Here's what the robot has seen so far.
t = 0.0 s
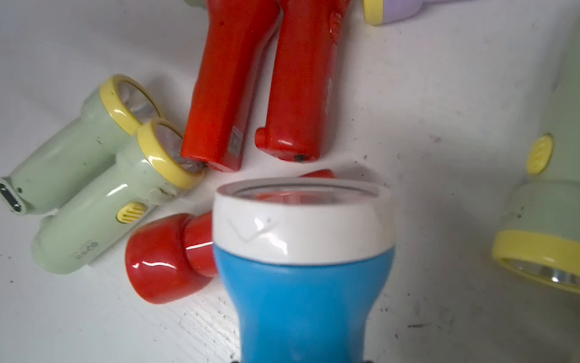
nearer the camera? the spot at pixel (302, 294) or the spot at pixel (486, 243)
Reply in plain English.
The spot at pixel (302, 294) is closer to the camera.
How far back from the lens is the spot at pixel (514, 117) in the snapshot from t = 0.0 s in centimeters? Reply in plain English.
Close to 16.3 cm.
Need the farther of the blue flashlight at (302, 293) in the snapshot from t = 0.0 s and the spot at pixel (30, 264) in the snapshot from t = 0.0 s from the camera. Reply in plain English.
The spot at pixel (30, 264) in the snapshot from t = 0.0 s is more distant.
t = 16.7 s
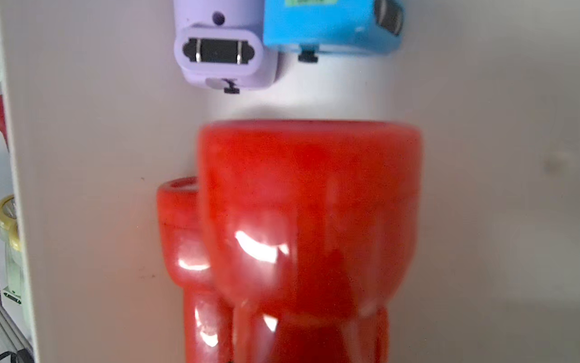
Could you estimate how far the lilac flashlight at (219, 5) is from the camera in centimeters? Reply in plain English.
About 10.0 cm from the camera.
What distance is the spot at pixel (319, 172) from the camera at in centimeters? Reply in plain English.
6.2 cm, roughly.
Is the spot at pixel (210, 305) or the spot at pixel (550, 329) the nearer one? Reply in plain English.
The spot at pixel (550, 329) sits closer.
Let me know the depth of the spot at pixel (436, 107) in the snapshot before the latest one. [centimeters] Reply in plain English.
It's 17.8 cm away.
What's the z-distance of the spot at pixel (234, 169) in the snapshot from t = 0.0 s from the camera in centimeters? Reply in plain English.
It's roughly 19.7 cm from the lens.
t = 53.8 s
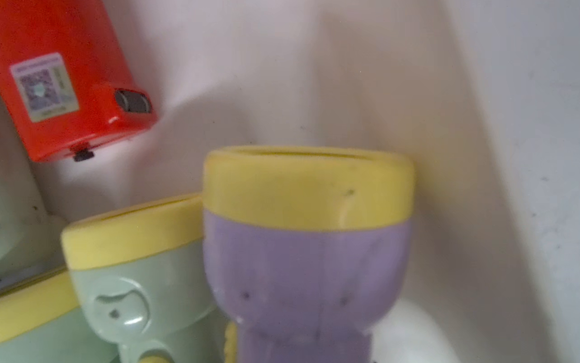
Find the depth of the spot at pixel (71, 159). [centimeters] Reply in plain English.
Close to 12.4 cm.
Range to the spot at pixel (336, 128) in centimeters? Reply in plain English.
The camera is 11.1 cm from the spot at pixel (336, 128).
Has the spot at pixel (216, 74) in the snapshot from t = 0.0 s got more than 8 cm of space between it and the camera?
yes
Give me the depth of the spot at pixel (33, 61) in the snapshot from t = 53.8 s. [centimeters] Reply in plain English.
9.2 cm.
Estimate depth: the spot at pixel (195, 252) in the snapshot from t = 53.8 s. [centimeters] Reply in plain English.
Approximately 8.3 cm.
